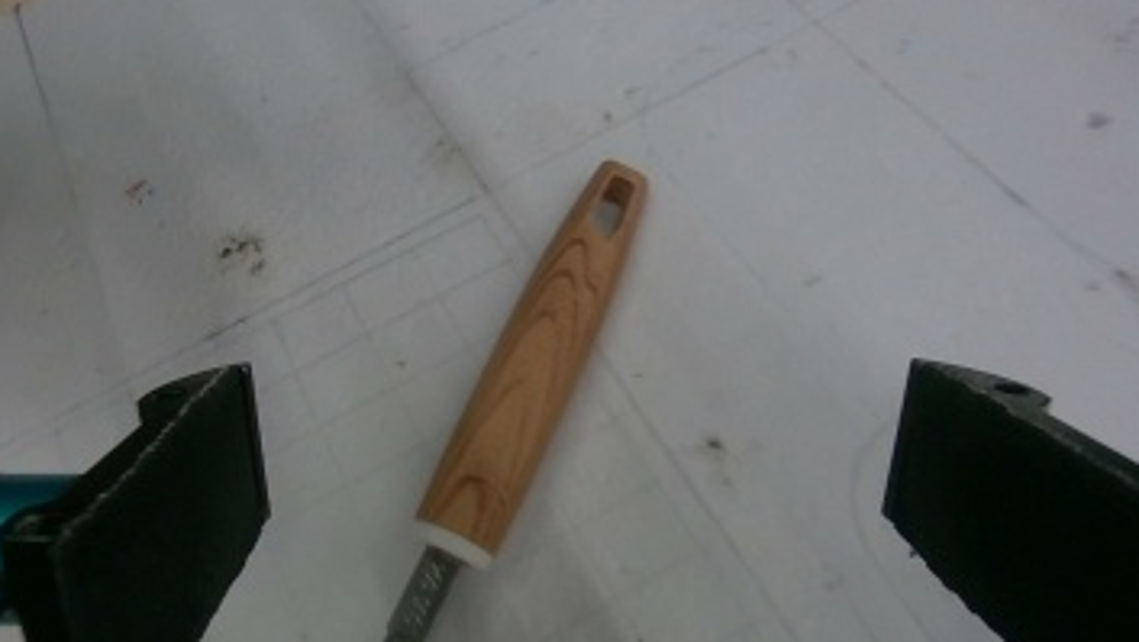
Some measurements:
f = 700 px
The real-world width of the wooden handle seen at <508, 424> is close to 1 inch.
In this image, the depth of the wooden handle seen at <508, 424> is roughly 7 inches.
